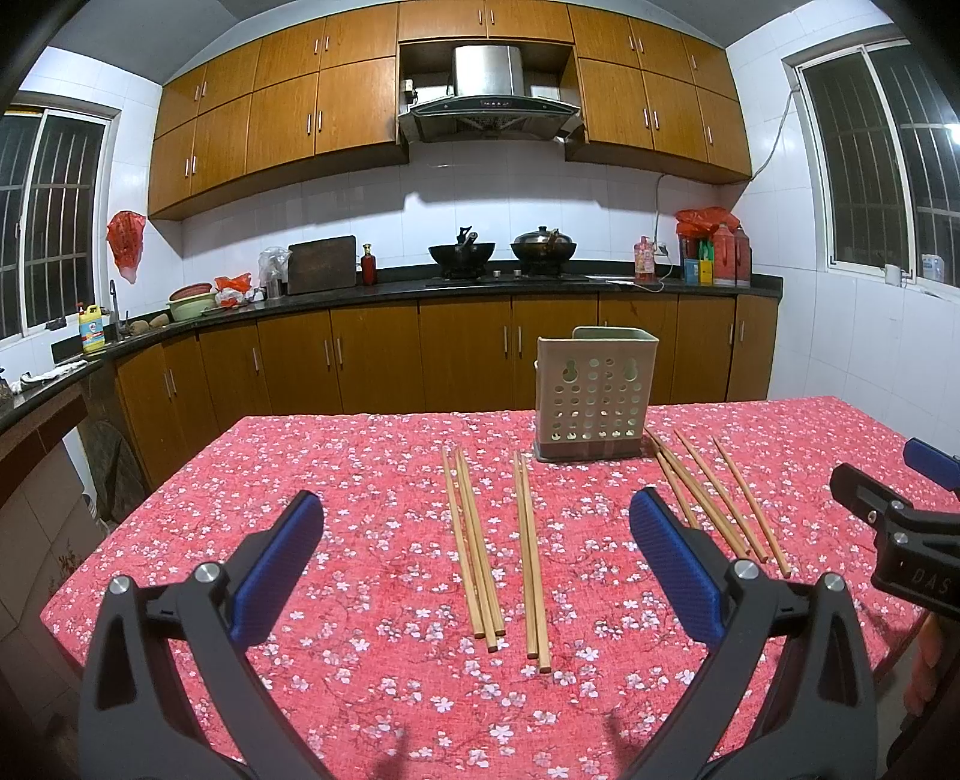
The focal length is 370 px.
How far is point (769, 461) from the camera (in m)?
0.359
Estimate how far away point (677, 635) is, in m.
0.178
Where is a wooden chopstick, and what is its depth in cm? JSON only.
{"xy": [755, 504], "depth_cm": 28.2}
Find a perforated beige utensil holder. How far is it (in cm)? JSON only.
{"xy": [594, 377], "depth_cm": 37.7}
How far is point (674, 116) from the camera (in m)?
1.357
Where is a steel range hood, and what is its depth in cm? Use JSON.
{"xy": [488, 104], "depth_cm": 128.9}
